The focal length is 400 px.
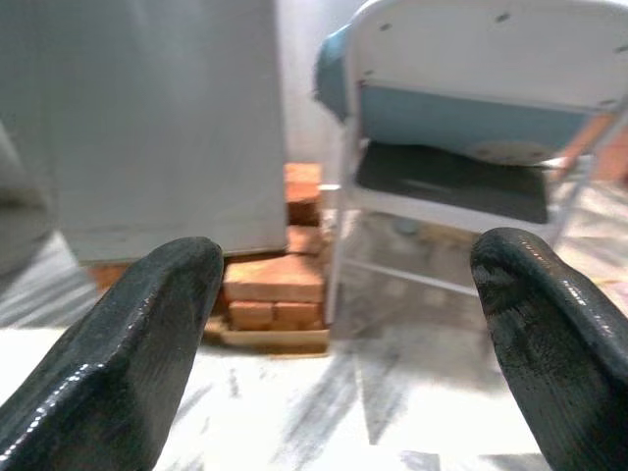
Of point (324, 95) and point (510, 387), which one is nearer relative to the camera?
point (510, 387)

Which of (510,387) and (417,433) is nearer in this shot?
(510,387)

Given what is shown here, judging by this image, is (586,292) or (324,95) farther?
(324,95)

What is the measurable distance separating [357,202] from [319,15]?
0.489 meters

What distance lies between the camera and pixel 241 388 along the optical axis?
2.796 ft

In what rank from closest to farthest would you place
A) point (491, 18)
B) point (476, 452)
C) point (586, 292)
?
point (586, 292) < point (491, 18) < point (476, 452)

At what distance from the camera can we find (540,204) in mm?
745

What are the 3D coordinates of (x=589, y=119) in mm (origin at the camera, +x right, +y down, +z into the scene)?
(439, -176, 621)

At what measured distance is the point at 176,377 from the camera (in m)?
0.079

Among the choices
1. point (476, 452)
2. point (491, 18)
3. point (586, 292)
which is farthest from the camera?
point (476, 452)

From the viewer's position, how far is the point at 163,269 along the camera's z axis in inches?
2.97

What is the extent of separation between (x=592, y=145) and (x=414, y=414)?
603mm

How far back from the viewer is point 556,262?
76 mm

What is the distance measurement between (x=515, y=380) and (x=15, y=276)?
4.400ft

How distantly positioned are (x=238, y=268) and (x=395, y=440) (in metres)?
0.471

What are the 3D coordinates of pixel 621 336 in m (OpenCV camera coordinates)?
(0.048, 0.016, 0.060)

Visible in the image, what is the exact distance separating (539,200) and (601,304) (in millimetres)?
790

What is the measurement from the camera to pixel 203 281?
0.090 meters

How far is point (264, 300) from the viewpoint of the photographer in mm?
866

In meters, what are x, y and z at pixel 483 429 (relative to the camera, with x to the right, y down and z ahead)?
(0.340, 0.395, 0.778)

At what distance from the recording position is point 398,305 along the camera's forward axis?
3.320 feet

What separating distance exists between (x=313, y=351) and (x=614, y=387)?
0.895 metres

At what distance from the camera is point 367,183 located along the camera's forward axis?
775mm
